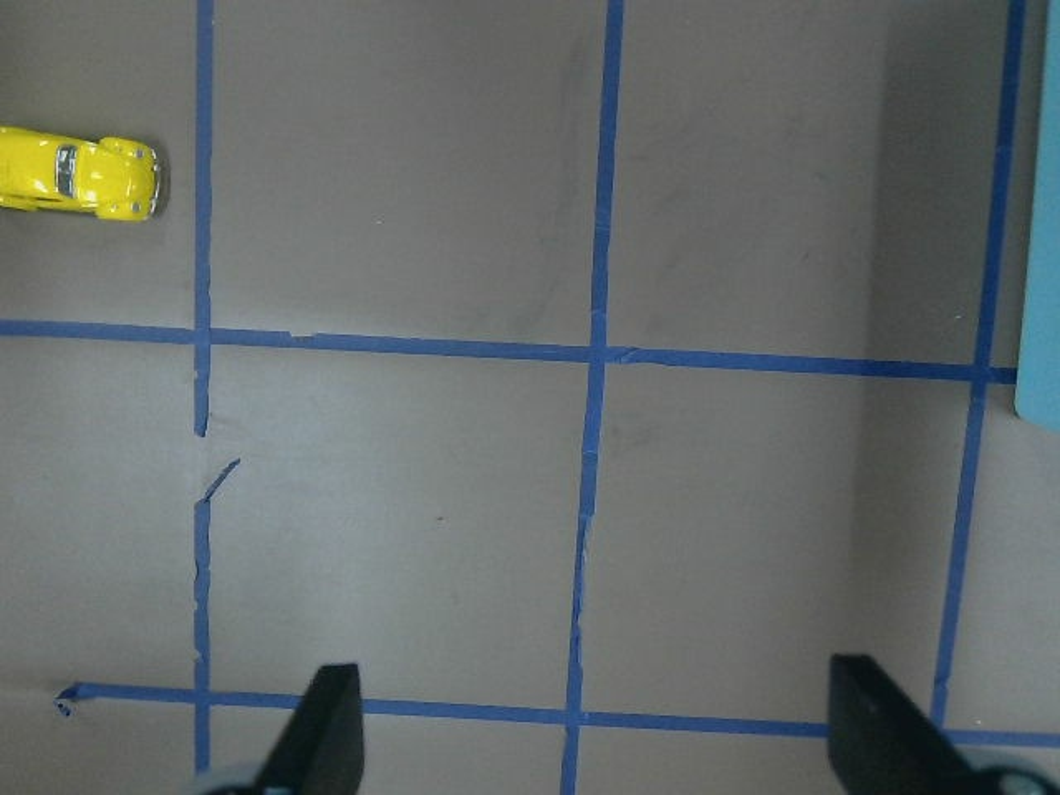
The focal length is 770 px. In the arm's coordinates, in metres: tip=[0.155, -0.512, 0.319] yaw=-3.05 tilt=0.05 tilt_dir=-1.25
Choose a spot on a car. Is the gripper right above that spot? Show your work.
Car: at (108, 178)
Going straight down, the gripper lands at: (560, 457)
Offset right in the picture ≈ -0.259 m
Offset up in the picture ≈ 0.174 m
Picture right, in the arm's axes = (cos(yaw), sin(yaw)) = (cos(-3.05), sin(-3.05)) = (-0.996, -0.091)
Picture up, in the arm's axes = (-sin(yaw), cos(yaw)) = (0.091, -0.996)
Move = offset right × picture right + offset up × picture up = -0.259 × (-0.996, -0.091) + 0.174 × (0.091, -0.996) = (0.274, -0.150) m
Target = tip + move = (0.155, -0.512) + (0.274, -0.150) = (0.429, -0.662) m
Length of the move = √(0.274² + (-0.150)²) = 0.312 m
Lined up (within 0.02 m)? 0.312 ≥ 0.02, so no
